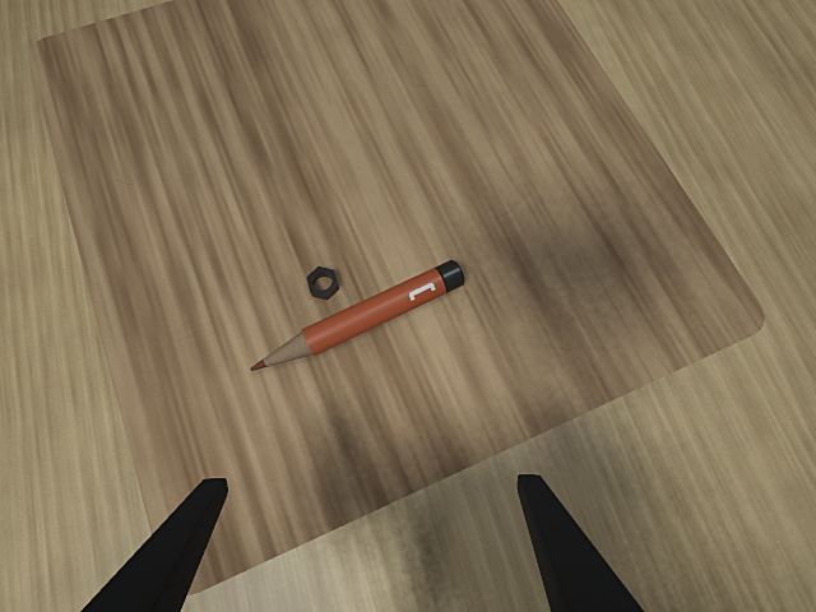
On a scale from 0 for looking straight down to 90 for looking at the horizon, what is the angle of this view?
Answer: roughly 17 deg
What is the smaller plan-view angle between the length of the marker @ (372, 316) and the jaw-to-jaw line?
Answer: roughly 26 deg
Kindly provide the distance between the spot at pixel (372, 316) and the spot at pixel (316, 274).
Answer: roughly 3.5 centimetres
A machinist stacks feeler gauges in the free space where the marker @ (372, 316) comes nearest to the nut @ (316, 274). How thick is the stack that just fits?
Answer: roughly 1.0 centimetres
